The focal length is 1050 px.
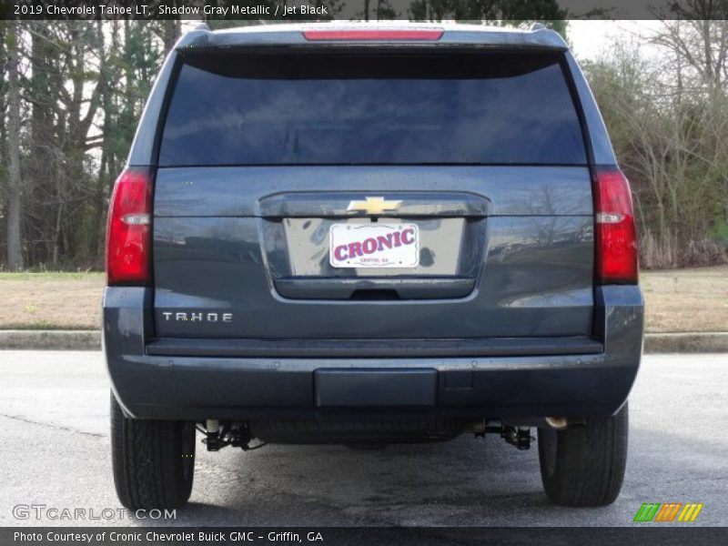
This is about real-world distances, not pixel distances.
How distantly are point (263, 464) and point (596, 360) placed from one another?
2315 mm

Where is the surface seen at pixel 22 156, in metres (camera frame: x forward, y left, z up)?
(37.28, 12.12, 4.15)

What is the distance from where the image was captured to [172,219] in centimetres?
365

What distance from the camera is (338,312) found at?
3.58m

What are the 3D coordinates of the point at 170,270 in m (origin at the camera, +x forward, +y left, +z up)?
(3.64, 0.67, 0.01)

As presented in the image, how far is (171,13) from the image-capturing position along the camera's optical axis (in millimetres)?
34281

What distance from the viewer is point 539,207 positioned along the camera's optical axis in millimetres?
3648

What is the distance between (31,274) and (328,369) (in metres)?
17.7

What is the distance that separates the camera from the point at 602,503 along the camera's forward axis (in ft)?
14.5

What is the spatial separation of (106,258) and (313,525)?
1.35 m

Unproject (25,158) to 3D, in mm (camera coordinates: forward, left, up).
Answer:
(37312, 12033, 4054)

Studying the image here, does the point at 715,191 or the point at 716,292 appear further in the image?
the point at 715,191

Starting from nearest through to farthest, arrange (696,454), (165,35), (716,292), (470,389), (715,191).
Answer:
1. (470,389)
2. (696,454)
3. (716,292)
4. (715,191)
5. (165,35)

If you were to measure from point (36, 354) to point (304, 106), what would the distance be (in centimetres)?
735

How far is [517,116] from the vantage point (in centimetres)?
370

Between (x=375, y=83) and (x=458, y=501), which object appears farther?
(x=458, y=501)

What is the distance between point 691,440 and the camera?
5.95 metres

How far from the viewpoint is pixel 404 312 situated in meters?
3.58

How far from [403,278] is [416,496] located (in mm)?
1468

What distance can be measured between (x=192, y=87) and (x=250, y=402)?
1.14 meters

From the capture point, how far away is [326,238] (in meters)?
3.62

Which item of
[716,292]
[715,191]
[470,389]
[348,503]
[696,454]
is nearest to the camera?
[470,389]

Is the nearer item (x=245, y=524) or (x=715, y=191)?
(x=245, y=524)
